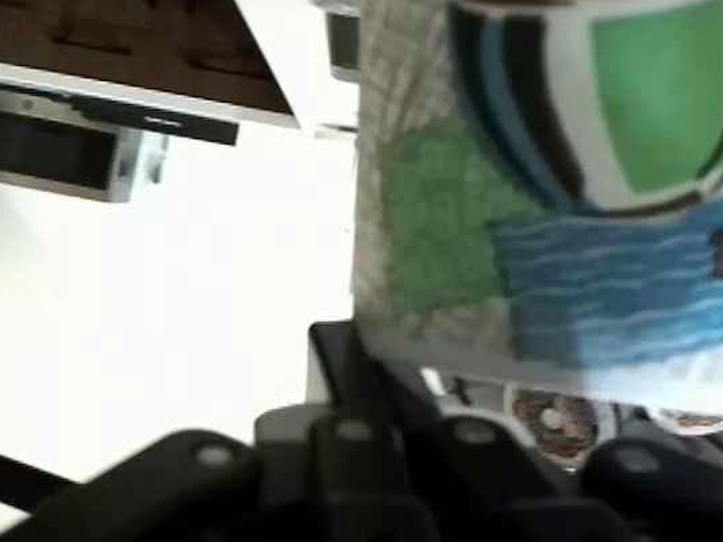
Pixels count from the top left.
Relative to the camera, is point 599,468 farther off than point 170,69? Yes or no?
no
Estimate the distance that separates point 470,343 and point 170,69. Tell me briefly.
The distance is about 2.64 m.
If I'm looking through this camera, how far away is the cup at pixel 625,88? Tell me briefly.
Depth: 0.12 m.
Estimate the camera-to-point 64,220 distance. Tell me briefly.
Roughly 3.29 m from the viewpoint.
